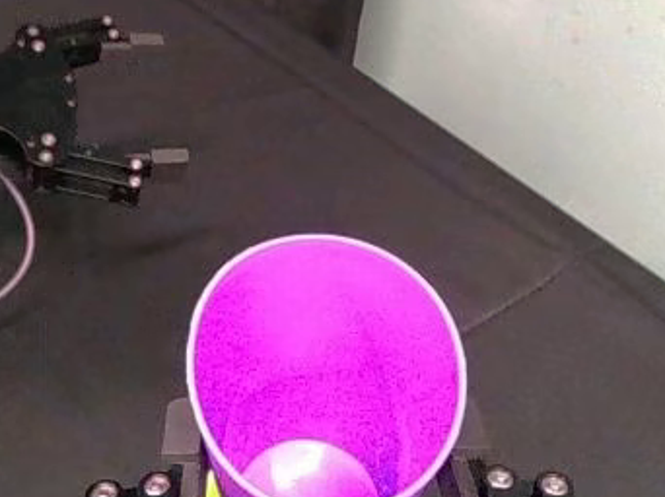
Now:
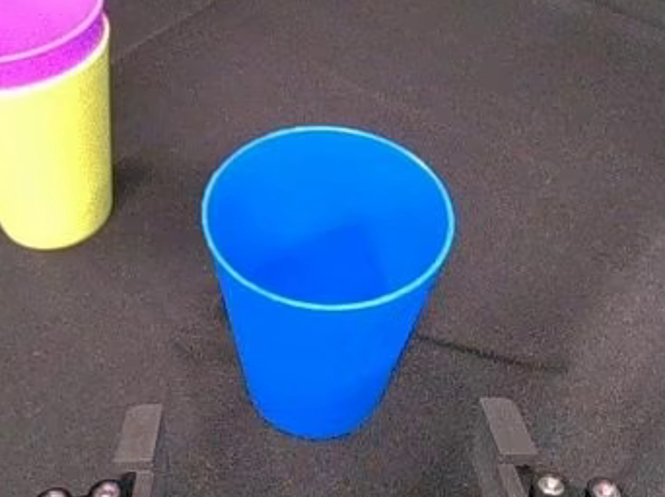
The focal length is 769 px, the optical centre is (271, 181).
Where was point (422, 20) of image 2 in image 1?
[640, 424]
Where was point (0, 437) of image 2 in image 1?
out of view
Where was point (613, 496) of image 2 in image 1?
on the gripper
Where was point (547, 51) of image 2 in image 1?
out of view
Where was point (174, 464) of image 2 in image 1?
out of view
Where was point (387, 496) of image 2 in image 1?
out of view
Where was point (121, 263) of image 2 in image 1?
out of view
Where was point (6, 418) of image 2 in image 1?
out of view
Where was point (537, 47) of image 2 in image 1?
out of view
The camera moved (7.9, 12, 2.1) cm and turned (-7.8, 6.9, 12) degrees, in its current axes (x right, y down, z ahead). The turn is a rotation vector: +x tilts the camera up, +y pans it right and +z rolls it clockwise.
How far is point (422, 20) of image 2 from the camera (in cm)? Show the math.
Match in image 1: (640, 424)
Lens distortion: small
With the camera's turn undone = (640, 424) rotated by (7.8, -6.9, -12) degrees = (553, 239)
Disparity in y = 239 - 20 = 219 px
Pixels from centre = 239 - 181 = 58 px
Depth = (focal length · move down - pixels from centre · move ahead) / disparity = (769 · 12 - 58 · 2.1) / 219 = (9228 - 121.8) / 219 = 9106.2 / 219 = 41.6 cm
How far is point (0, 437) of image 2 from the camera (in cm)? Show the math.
Match in image 1: out of view, so can't triangulate
Depth by eye ≈ 23.6 cm
